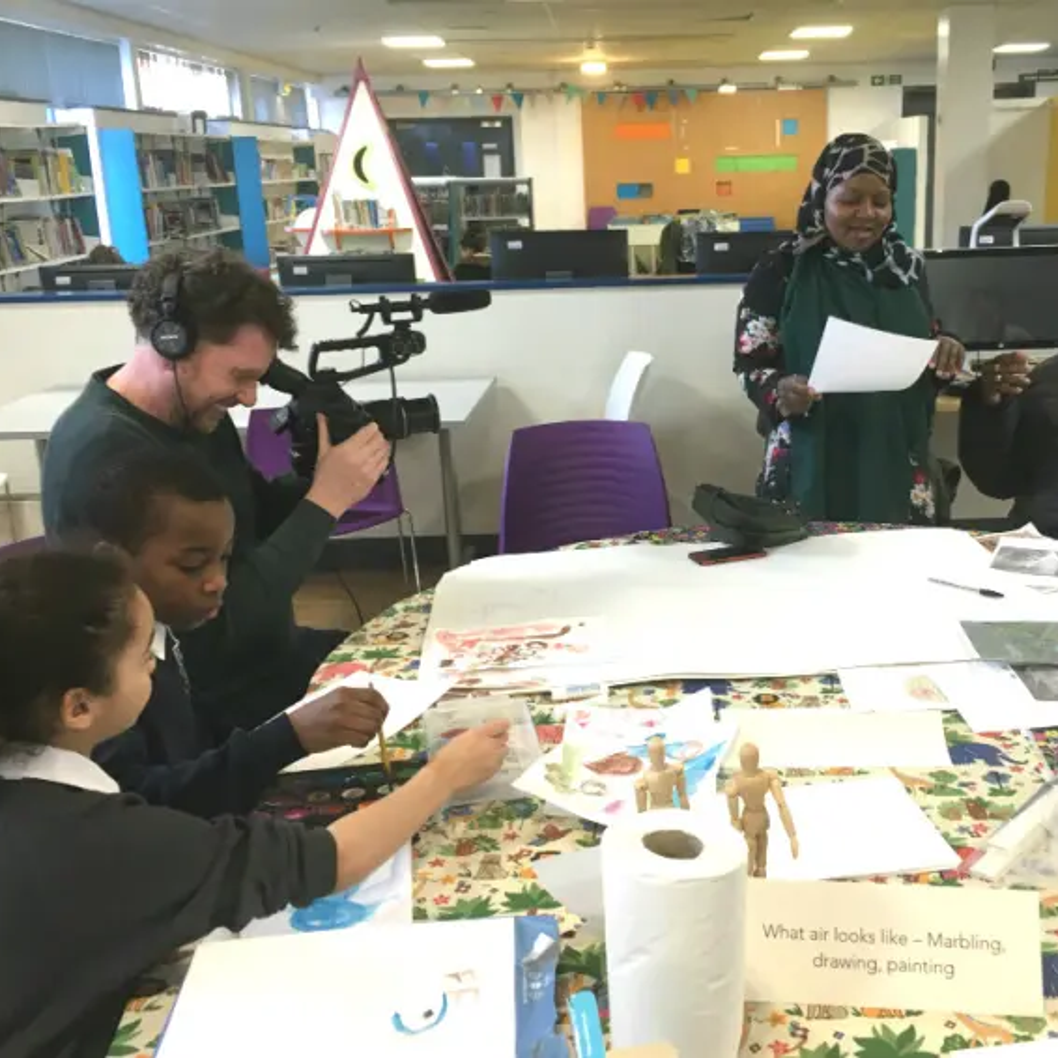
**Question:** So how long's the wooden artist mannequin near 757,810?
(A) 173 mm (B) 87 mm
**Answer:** A

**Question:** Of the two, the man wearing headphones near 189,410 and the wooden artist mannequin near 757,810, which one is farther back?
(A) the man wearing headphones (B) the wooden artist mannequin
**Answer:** A

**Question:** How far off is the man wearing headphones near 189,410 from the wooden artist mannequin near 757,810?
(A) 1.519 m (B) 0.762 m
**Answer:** A

